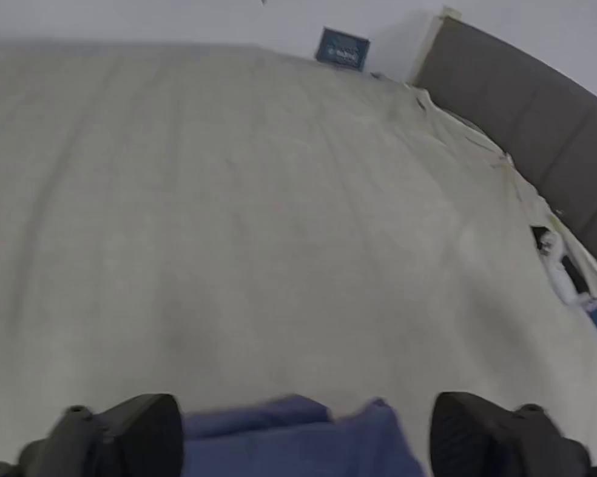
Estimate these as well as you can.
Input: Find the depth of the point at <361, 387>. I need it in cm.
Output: ~28.8cm
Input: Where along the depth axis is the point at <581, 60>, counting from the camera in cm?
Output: ~125.4cm
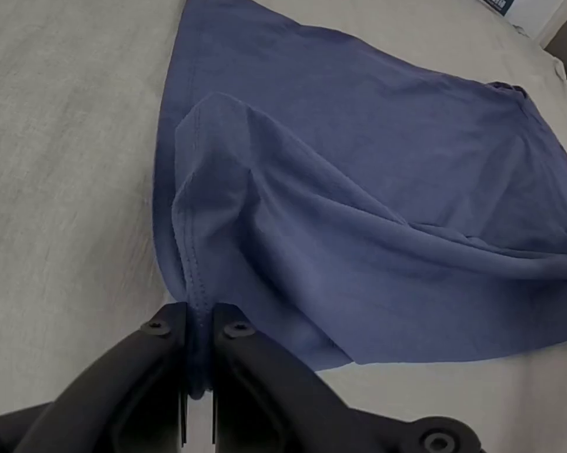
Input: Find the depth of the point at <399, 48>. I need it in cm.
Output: ~36.9cm
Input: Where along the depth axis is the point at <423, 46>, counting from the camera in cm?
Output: ~40.6cm
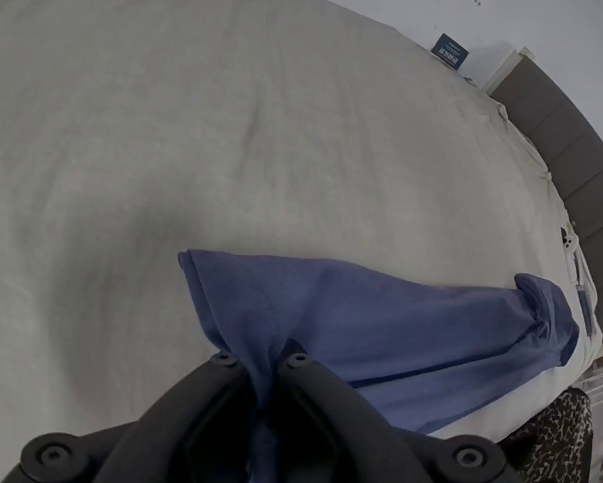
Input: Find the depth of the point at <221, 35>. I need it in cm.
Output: ~31.7cm
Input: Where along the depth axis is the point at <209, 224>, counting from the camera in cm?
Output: ~19.9cm
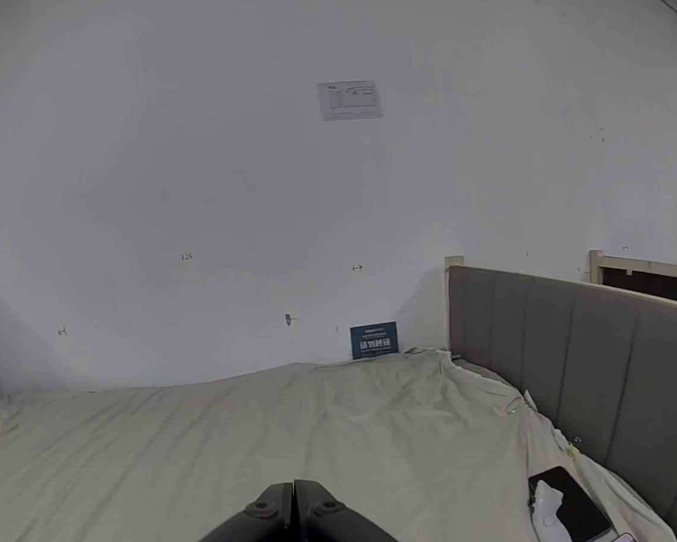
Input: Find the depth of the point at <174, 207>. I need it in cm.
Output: ~115.7cm
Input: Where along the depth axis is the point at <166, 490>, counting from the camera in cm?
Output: ~49.4cm
